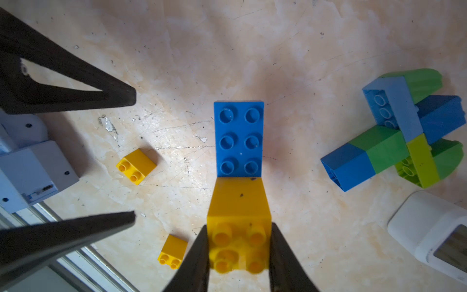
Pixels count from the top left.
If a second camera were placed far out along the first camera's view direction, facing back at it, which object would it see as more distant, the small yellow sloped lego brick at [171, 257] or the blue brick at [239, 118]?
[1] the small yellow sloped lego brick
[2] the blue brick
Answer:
[2] the blue brick
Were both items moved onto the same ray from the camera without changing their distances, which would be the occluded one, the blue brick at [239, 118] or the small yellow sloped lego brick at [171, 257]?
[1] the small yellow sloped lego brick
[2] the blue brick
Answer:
[1] the small yellow sloped lego brick
